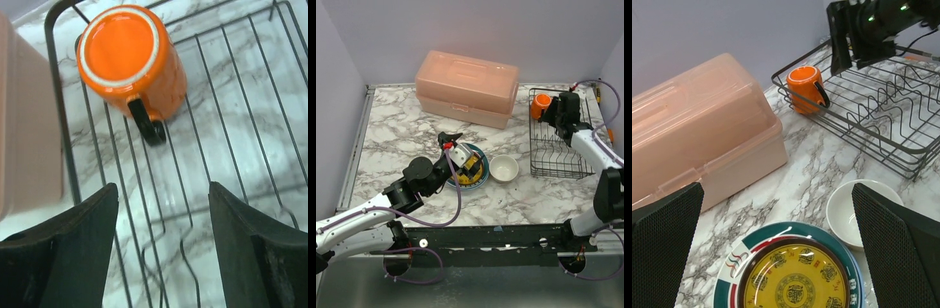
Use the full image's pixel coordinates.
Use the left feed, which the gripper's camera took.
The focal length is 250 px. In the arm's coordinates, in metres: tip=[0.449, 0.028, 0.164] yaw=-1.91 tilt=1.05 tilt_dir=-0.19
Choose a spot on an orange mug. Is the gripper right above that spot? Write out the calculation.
Orange mug: pixel (131, 54)
Going straight down, the gripper lands at: (200, 192)
Error right in the picture ≈ -0.035 m
Error up in the picture ≈ 0.109 m
Picture right, in the arm's axes = (cos(yaw), sin(yaw)) = (cos(-1.91), sin(-1.91)) = (-0.333, -0.943)
Picture up, in the arm's axes = (-sin(yaw), cos(yaw)) = (0.943, -0.333)
Move = error right · picture right + error up · picture up = -0.035 · (-0.333, -0.943) + 0.109 · (0.943, -0.333) = (0.114, -0.003) m
New position = tip + move = (0.449, 0.028) + (0.114, -0.003) = (0.563, 0.025) m
Distance to move = √(0.114² + (-0.003)²) = 0.114 m
Lined up (within 0.02 m)? 0.114 ≥ 0.02, so no
